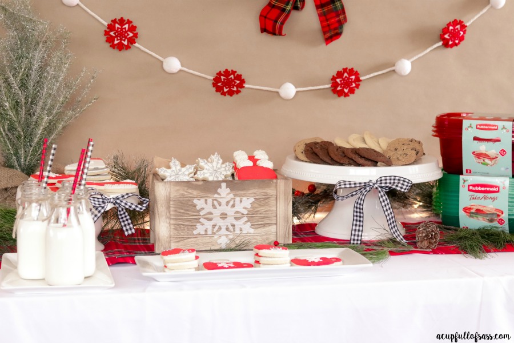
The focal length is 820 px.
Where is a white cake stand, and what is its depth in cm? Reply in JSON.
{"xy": [372, 200], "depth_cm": 153.2}
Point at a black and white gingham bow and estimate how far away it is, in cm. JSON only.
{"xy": [383, 198], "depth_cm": 146.9}
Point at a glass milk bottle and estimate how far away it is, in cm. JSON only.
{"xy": [31, 233], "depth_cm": 119.8}
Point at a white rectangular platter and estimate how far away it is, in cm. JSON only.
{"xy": [255, 273], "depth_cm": 127.8}
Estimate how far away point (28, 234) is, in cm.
119.8
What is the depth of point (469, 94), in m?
1.899
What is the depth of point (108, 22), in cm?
174.0
